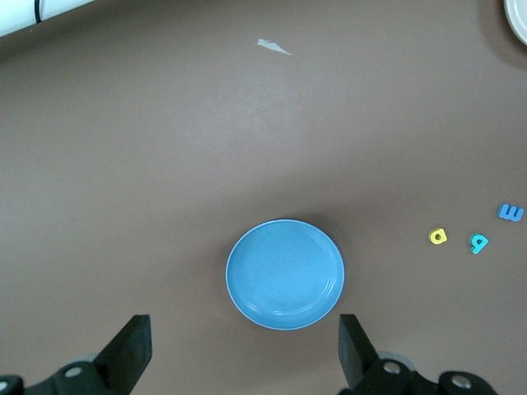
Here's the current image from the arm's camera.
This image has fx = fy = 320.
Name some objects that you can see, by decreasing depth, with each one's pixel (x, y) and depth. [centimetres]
1. blue plate: [282, 274], 54.8 cm
2. yellow letter: [438, 236], 54.0 cm
3. blue letter: [478, 242], 54.0 cm
4. blue letter: [506, 211], 52.8 cm

